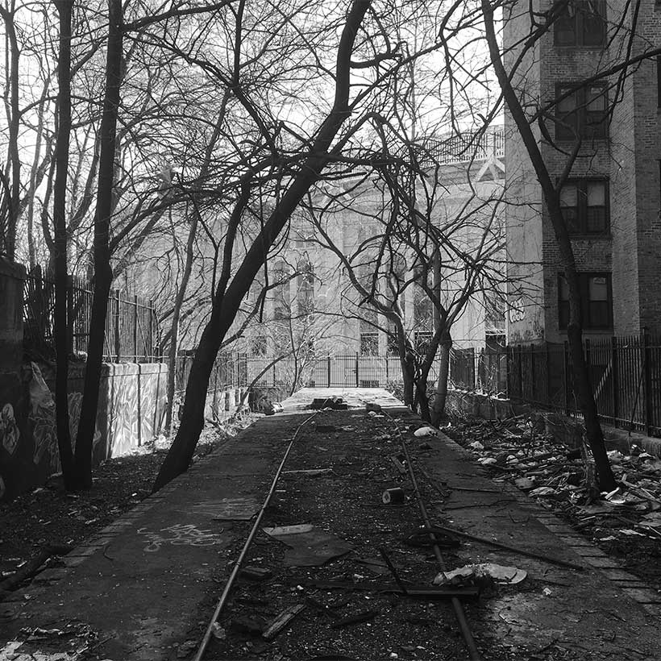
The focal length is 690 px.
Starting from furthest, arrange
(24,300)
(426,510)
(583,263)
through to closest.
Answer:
(583,263) > (24,300) > (426,510)

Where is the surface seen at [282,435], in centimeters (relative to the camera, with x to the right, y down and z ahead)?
(-119, 260, 1697)

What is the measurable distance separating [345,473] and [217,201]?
511 cm

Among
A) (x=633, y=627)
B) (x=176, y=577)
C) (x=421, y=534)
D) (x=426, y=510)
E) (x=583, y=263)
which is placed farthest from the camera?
(x=583, y=263)

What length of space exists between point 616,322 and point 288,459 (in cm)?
1530

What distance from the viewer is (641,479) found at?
418 inches

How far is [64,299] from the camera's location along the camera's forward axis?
452 inches

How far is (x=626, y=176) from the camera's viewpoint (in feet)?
74.6

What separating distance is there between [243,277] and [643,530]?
757 centimetres

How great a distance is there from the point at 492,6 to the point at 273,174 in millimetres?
3603

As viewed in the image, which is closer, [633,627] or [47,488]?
[633,627]

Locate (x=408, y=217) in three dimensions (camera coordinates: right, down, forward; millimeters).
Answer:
(1142, -1662, 10078)

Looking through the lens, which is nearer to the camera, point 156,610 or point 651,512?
point 156,610

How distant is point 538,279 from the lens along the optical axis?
24656mm

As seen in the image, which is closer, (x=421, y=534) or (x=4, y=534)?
(x=421, y=534)

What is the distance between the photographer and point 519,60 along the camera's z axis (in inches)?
367

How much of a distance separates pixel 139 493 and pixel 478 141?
8.09 m

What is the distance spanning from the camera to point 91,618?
4.84 metres

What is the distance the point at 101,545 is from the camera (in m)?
6.86

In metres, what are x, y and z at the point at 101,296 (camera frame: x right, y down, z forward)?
(-3.95, -0.59, 11.88)

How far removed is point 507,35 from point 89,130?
65.0ft

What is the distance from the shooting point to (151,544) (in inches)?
270

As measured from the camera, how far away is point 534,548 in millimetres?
6531
